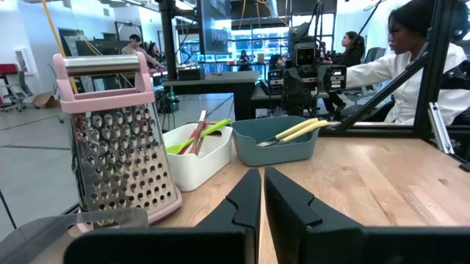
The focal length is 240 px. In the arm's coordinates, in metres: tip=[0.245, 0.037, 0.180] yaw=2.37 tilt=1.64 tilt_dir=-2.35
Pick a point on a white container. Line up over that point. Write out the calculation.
White container: pixel (194, 168)
Spot straight below the gripper: below the image
Offset right in the image ≈ -0.097 m
Offset up in the image ≈ 0.316 m
Image right, in the arm's axes = (cos(yaw), sin(yaw)) = (cos(2.37), sin(2.37)) = (-0.717, 0.697)
Image up, in the arm's axes = (-sin(yaw), cos(yaw)) = (-0.697, -0.717)
Move = offset right × image right + offset up × image up = -0.097 × (-0.717, 0.697) + 0.316 × (-0.697, -0.717) = (-0.151, -0.294) m
Target = tip + move = (0.245, 0.037) + (-0.151, -0.294) = (0.094, -0.257) m
Length of the move = √((-0.151)² + (-0.294)²) = 0.331 m
Lined up to begin with (within 0.02 m)? 0.331 ≥ 0.02, so no
